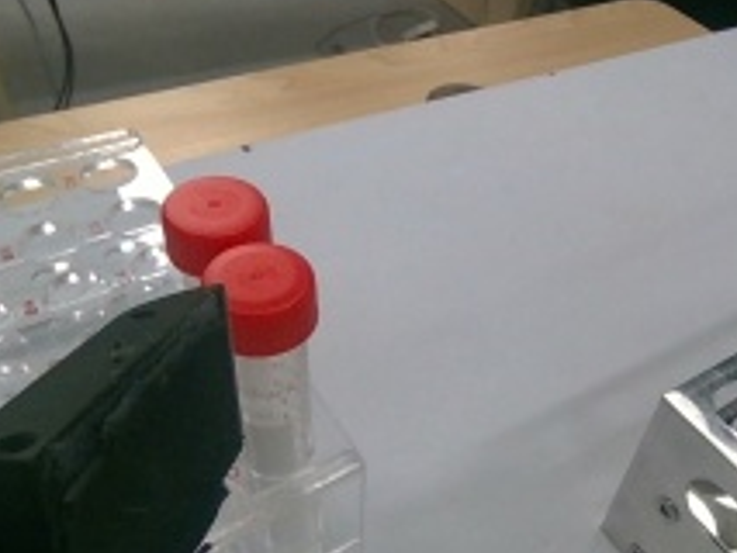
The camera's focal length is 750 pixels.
- Kindly provide the distance between point column 237, row 260 and point column 371, row 409. I need it in cm. Format: JSON
- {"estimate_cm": 14}
- camera-to-point column 46, row 209 minus camera-to-point column 237, row 260 (cm)? Format: JSON
- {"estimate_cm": 10}
- Depth reading at point column 527, row 402 (cm)? Format: JSON
- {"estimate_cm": 28}
- Figure out whether point column 143, row 461 or point column 371, row 409 is nearer the camera. Format: JSON
- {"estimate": "point column 143, row 461"}
- In this picture, how far from the camera is point column 185, row 219 (cm)? Format: JSON
- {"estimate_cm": 15}
- Let me know whether point column 434, row 57 is farther from the camera than 98 cm. Format: JSON
- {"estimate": false}
